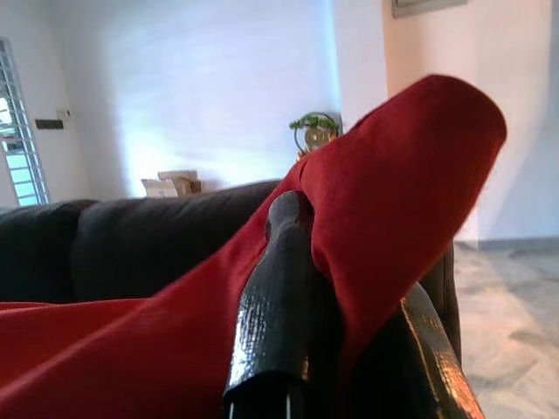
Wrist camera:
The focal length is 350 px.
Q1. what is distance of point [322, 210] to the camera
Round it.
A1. around 6 centimeters

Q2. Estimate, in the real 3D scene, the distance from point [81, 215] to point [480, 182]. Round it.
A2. around 80 centimeters

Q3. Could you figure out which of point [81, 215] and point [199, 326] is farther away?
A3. point [81, 215]

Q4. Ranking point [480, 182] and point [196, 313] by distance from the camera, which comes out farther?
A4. point [196, 313]

